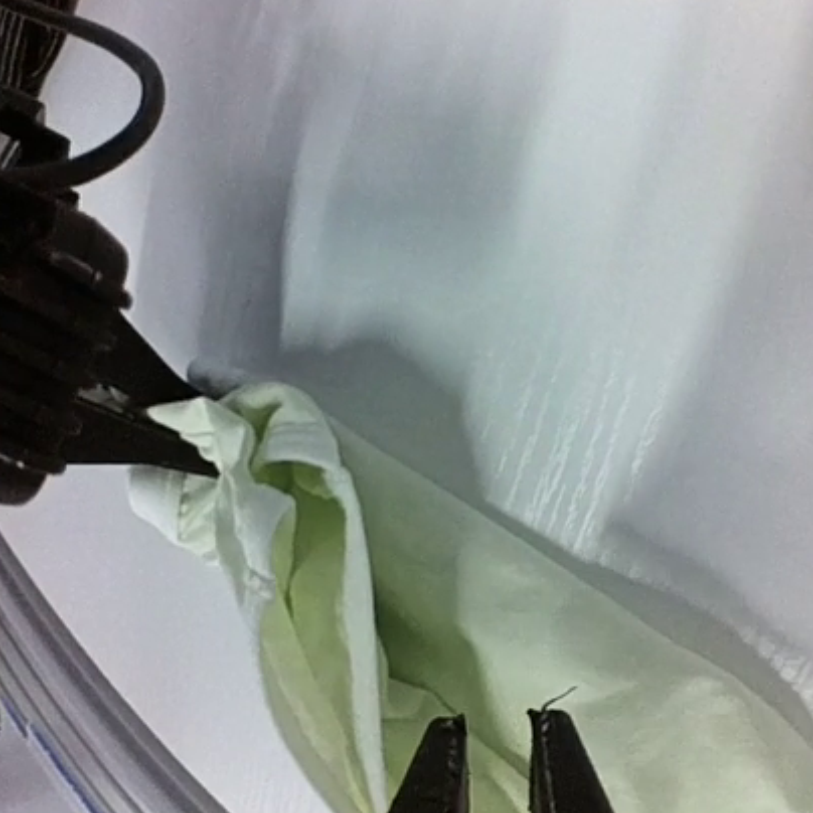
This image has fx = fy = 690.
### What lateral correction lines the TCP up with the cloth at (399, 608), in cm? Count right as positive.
-2.1

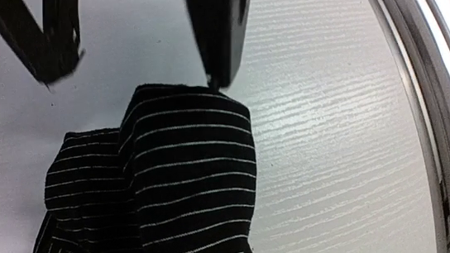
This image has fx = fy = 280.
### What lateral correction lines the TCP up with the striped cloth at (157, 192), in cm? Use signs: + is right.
-1.0

